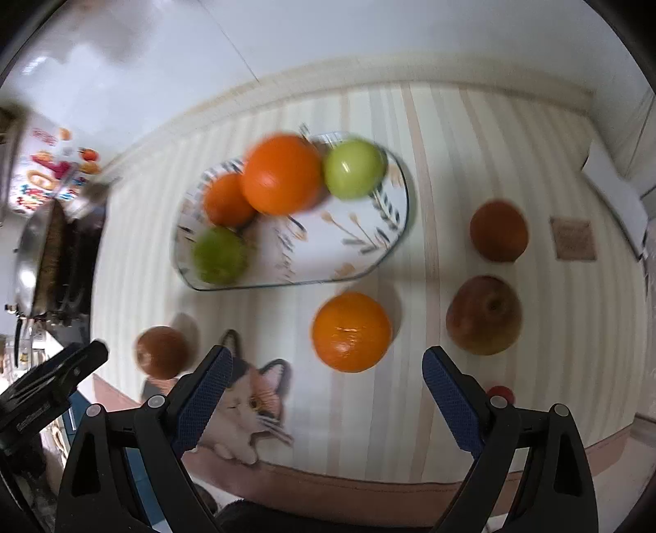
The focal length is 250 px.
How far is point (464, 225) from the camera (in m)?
0.215
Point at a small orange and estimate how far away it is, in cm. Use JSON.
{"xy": [351, 328], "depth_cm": 18.1}
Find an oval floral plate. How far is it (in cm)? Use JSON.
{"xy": [335, 241], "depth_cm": 23.8}
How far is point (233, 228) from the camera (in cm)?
27.5
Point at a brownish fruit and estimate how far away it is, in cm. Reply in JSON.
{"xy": [484, 315], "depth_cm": 15.3}
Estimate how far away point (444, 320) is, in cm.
20.6
